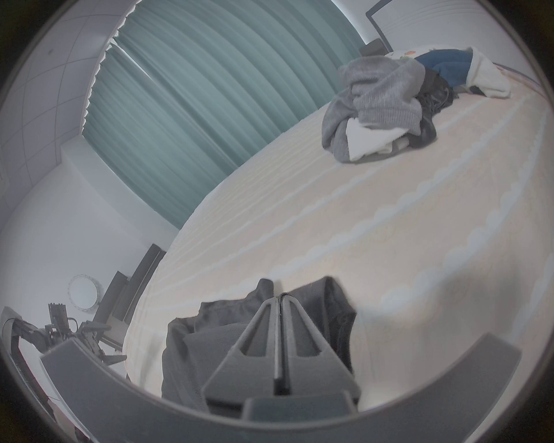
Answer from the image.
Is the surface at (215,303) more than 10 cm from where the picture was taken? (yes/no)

Yes

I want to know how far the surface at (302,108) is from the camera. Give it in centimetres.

111.9

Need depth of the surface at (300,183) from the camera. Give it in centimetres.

29.4

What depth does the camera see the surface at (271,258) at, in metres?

0.207

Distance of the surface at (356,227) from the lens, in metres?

0.151

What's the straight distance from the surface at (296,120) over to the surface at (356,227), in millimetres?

1398

